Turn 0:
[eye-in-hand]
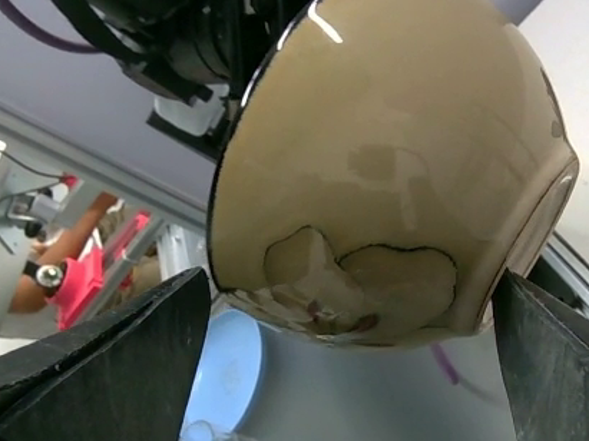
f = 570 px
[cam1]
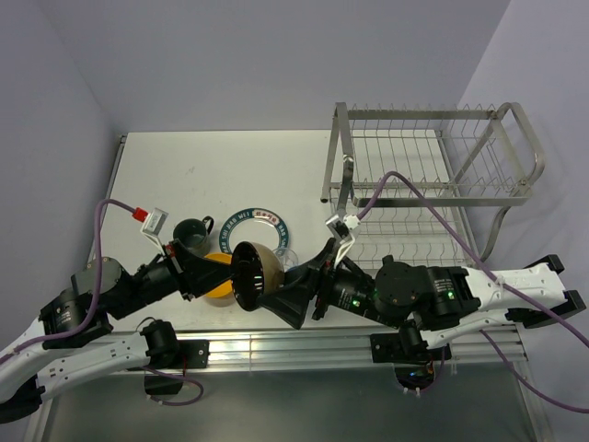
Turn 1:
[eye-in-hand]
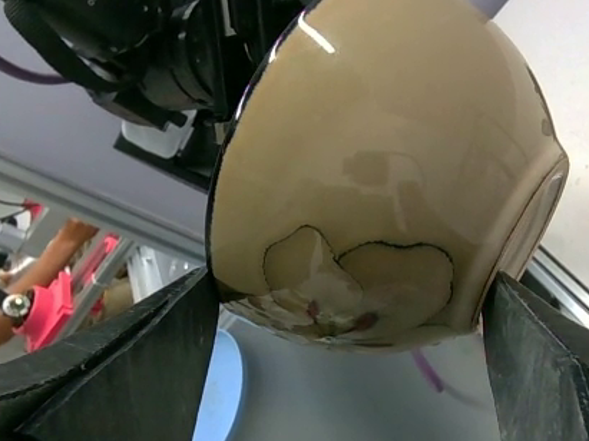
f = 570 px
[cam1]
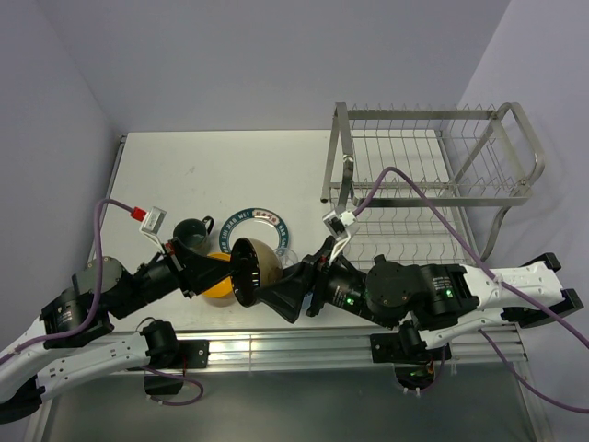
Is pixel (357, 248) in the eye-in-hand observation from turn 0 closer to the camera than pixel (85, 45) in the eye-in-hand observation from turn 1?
yes
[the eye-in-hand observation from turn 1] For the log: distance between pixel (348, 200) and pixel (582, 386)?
approximately 64 mm
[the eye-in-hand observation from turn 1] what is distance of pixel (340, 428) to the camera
approximately 638 mm
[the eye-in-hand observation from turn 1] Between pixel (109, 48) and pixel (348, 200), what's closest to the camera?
pixel (348, 200)
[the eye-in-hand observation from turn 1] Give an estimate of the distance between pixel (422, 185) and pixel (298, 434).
approximately 620 mm
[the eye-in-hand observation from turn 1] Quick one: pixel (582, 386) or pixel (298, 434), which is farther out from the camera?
pixel (298, 434)
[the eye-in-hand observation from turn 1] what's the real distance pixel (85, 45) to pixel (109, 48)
approximately 11 mm
